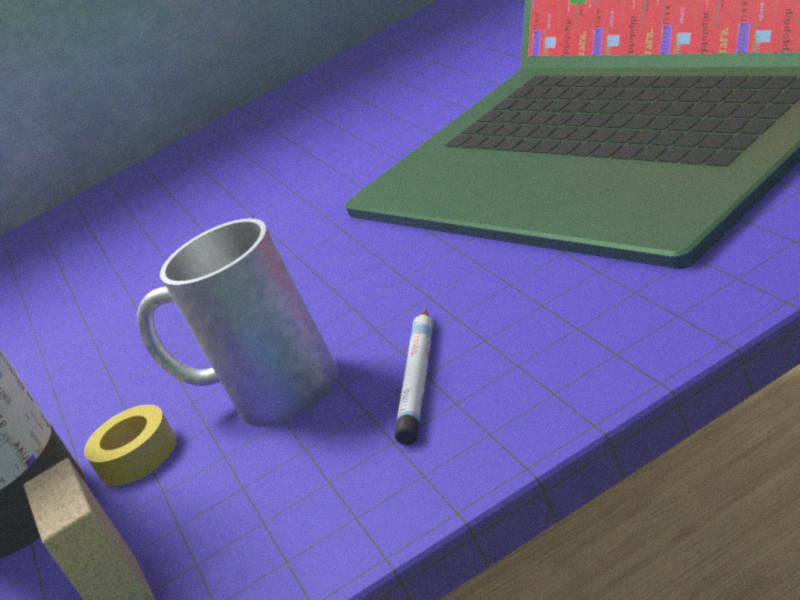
In this picture, how far from the camera is the box @ [84, 537], in centimetres? A rough figure will do. Say it as you would aloud.
Answer: fifty-five centimetres
In terms of distance to the camera, which is greater: the laptop @ [615, 132] or the marker @ [414, 380]?
Answer: the laptop
please estimate depth for the spot at [641, 119]
(in centimetres) A rough figure will do. Say it as you would aloud.
Answer: eighty-two centimetres
Is the spot at [260, 235] less than 87 centimetres away from where the picture was taken? (Y/N)
Answer: Y
How far into the scene is the spot at [196, 13], counting from the camera, in centimetres? A rough figure will do. Say it as you would aloud.
Answer: one hundred twenty-two centimetres
Estimate how far the marker @ [414, 380] lies from the spot at [698, 559] in the physical scene. (in centimetres) A rough figure will do. Say it as you would aloud.
Answer: ninety centimetres
